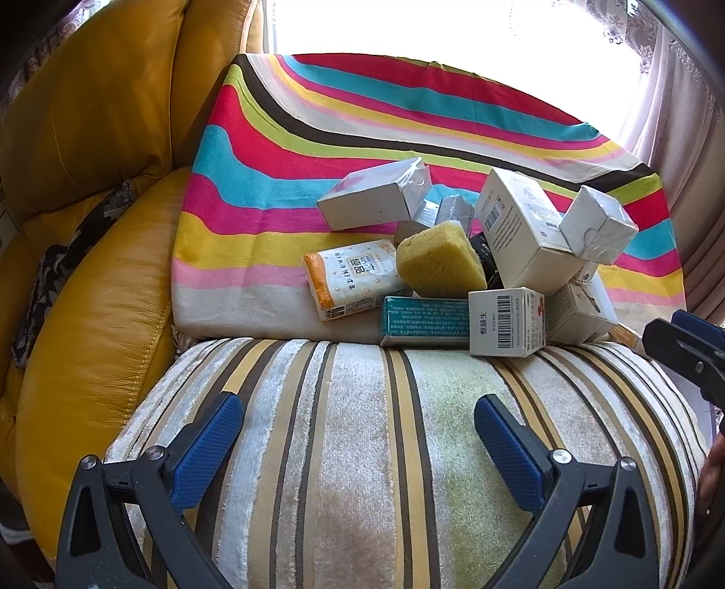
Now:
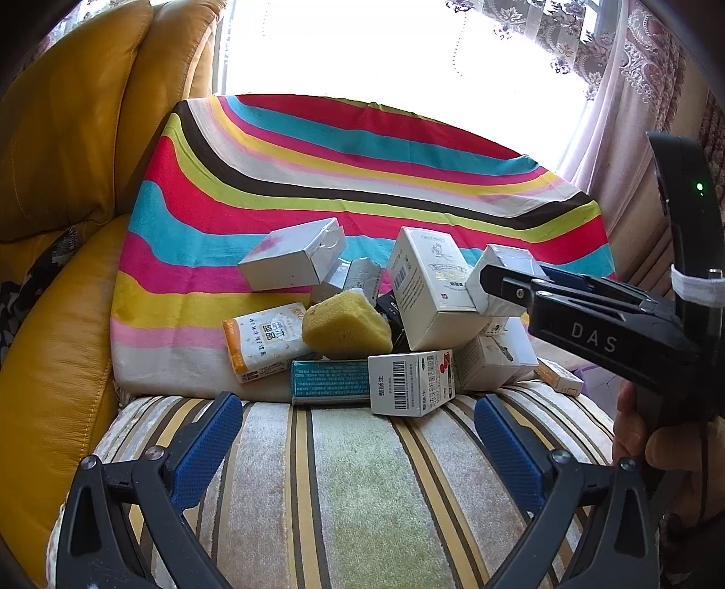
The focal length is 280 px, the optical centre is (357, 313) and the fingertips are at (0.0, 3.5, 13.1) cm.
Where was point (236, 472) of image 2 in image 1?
[328, 414]
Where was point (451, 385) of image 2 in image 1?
[543, 332]
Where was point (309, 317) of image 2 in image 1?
[405, 248]
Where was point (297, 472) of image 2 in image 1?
[401, 415]
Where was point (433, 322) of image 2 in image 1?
[533, 259]
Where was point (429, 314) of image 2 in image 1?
[529, 251]
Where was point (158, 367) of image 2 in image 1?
[227, 307]
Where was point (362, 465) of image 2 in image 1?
[470, 408]
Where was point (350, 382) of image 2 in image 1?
[446, 322]
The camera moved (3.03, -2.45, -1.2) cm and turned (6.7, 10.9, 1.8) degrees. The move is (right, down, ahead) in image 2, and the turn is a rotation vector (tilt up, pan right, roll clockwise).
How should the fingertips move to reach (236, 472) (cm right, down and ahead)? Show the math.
Match in image 1: (328, 414)
Lens distortion: too large to triangulate
Estimated depth ~ 11.7 cm
Right of the camera ~ -6.2 cm
Down from the camera ~ 8.1 cm
Offset = (right, down, depth) - fingertips = (-6.2, 8.1, 11.7) - (0.0, 3.5, 13.1) = (-6.2, 4.6, -1.4) cm
Between the fingers? no
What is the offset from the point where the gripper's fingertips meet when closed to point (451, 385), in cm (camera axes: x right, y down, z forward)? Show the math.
Match in image 1: (543, 332)
Lens distortion: too large to triangulate
Estimated depth ~ 20.8 cm
Right of the camera ~ 7.5 cm
Down from the camera ~ 5.7 cm
Offset = (right, down, depth) - fingertips = (7.5, 5.7, 20.8) - (0.0, 3.5, 13.1) = (7.5, 2.2, 7.7) cm
Between the fingers? no
